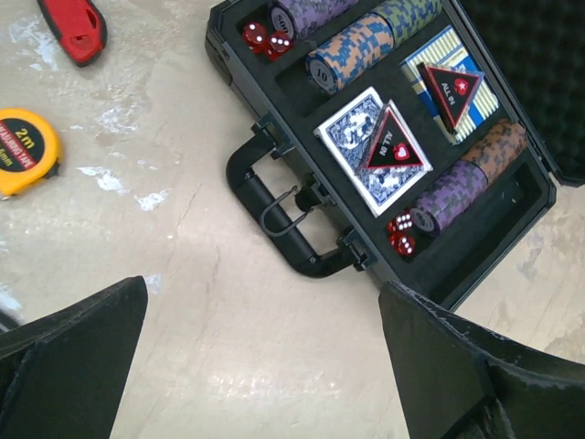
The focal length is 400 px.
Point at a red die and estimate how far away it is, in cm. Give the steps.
Pixel: (253, 36)
Endpoints: (255, 23), (255, 52)
Apparent span = 52 - 23 = 29 px
Actual span ≈ 2.2 cm
Depth = focal length · actual span / apparent span = 400 · 2.2 / 29 = 30.3 cm
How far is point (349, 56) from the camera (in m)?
0.317
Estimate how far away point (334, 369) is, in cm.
38.3
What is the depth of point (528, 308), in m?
0.460
